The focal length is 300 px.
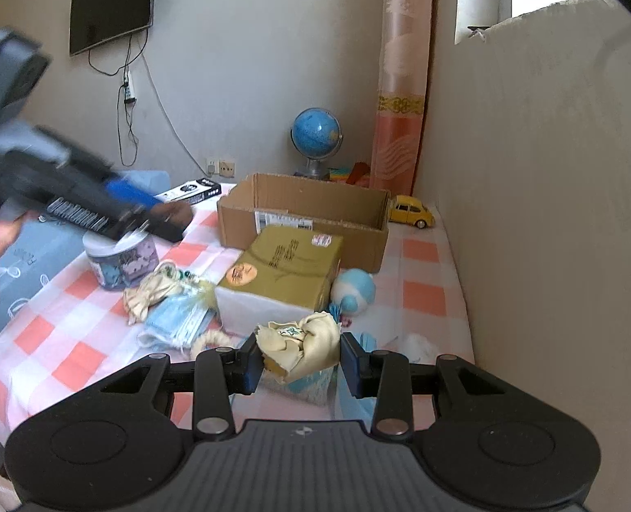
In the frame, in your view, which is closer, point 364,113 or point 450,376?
point 450,376

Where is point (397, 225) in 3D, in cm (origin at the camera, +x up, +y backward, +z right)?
(5.2, -51.4, 14.1)

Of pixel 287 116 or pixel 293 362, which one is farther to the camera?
pixel 287 116

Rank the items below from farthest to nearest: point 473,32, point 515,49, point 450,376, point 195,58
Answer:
point 195,58, point 473,32, point 515,49, point 450,376

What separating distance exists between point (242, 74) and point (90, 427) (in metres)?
1.496

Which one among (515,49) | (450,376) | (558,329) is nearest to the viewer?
(450,376)

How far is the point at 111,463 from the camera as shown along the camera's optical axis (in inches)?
1.40

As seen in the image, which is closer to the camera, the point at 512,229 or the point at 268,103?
the point at 512,229

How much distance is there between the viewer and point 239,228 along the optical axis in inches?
15.71

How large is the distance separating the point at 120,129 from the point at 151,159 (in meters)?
0.304

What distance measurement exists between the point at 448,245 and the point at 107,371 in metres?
0.499

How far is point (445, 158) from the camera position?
0.575 metres

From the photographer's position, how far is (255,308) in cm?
26.3

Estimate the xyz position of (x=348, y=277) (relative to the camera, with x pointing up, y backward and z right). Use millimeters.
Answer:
(-22, -313, 34)

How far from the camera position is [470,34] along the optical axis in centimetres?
45.5

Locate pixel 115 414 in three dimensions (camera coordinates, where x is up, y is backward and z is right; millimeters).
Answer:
(-35, -50, -44)

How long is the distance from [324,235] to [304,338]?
228mm

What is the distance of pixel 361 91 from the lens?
1178mm

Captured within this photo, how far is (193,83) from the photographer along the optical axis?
49.43 inches

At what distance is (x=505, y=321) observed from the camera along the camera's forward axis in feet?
0.801

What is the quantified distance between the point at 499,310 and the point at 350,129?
3.911 ft

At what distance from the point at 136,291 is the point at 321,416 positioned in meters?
0.230

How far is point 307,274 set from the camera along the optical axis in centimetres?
28.5
